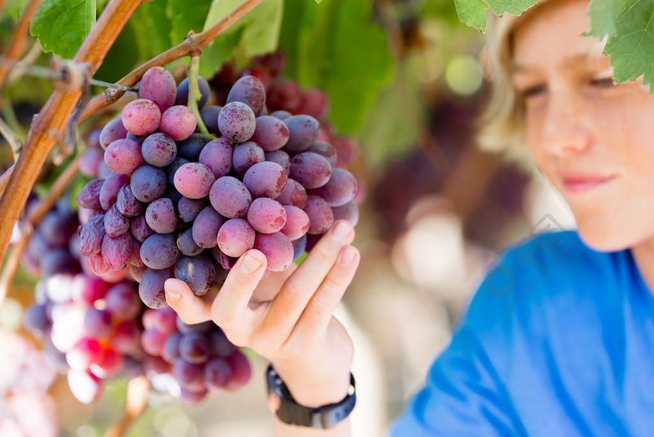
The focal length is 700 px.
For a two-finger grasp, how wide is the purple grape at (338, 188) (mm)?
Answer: 21
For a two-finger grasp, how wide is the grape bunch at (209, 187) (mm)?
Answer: 135
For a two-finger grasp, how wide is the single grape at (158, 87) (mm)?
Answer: 19
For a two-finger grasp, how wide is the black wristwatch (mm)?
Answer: 58
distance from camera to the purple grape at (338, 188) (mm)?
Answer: 386
